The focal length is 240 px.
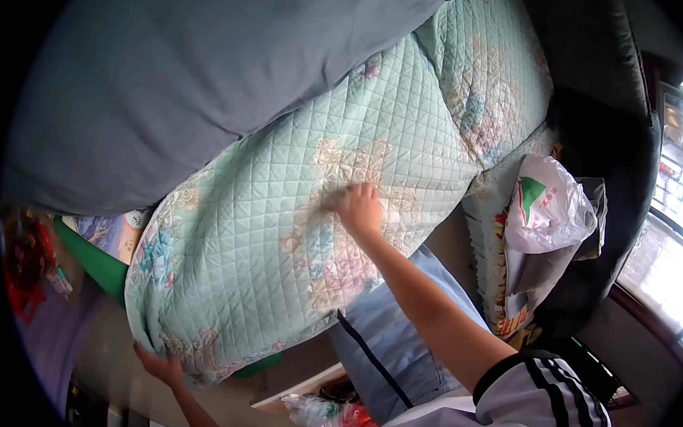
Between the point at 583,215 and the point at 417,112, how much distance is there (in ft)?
2.674

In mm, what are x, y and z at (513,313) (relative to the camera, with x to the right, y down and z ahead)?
(1202, 715, 1250)

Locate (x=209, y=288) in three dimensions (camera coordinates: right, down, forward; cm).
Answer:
(-27.5, 15.2, 42.0)

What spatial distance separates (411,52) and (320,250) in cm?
52.7

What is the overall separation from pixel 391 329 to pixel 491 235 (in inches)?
24.88

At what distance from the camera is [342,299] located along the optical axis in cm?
52.8

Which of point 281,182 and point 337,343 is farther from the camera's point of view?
point 337,343

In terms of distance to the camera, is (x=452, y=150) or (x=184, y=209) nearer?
(x=184, y=209)

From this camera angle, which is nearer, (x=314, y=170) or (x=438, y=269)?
(x=314, y=170)

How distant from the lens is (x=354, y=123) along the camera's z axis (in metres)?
0.468

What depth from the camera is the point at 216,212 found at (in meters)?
0.392

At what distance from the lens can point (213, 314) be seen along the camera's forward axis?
0.447 meters

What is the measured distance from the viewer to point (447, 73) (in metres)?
0.513

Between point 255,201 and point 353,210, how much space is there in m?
0.193

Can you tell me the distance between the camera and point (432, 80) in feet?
1.662

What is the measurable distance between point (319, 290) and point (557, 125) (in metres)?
1.226

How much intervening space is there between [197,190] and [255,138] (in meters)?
0.151

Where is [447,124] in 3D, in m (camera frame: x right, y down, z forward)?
(0.280, -0.240, 0.560)

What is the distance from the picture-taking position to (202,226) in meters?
0.405

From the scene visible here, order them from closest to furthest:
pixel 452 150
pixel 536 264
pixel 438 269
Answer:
pixel 452 150 → pixel 438 269 → pixel 536 264

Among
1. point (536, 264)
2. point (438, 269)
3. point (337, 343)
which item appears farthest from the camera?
point (536, 264)

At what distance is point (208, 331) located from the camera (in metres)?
0.438

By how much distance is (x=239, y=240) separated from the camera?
0.434 m
